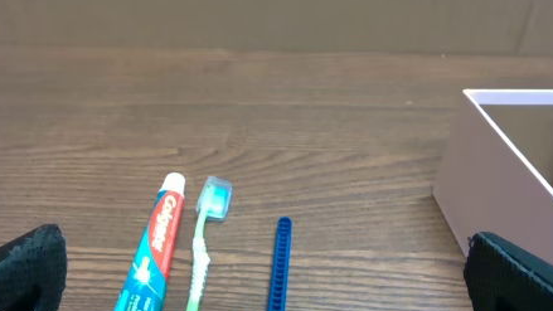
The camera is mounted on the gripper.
> How far is it from the fingertips to the toothpaste at <154, 267>?
20.1 cm
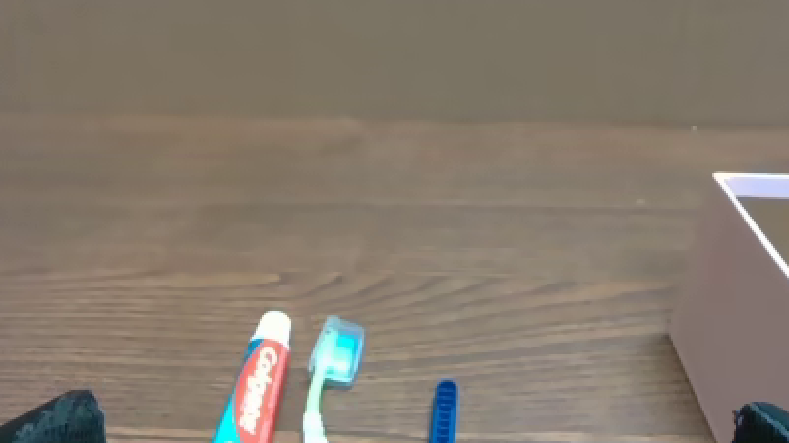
> How far is it from the fingertips to the red-and-teal toothpaste tube at <241, 442>?
20.7 cm
